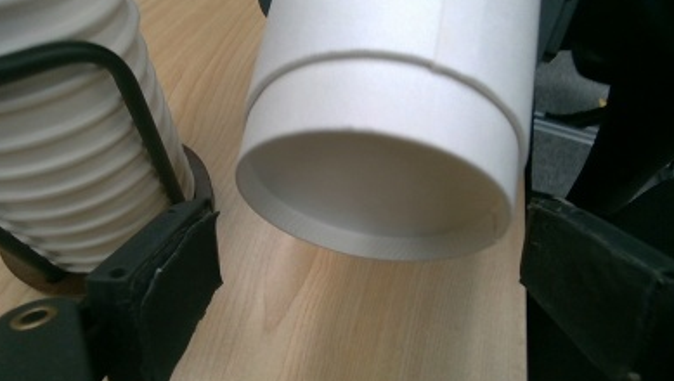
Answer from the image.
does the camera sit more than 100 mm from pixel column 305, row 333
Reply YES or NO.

YES

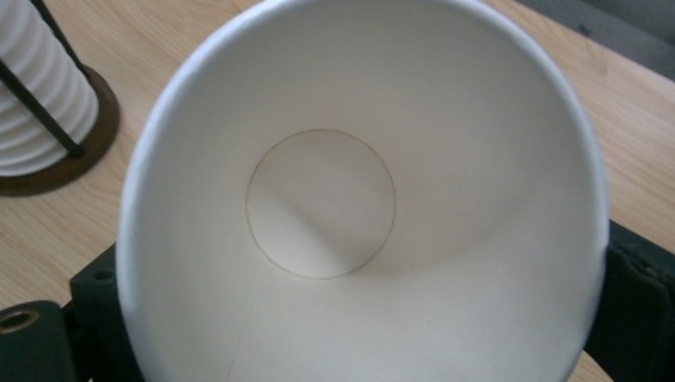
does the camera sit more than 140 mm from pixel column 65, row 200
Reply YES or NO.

YES

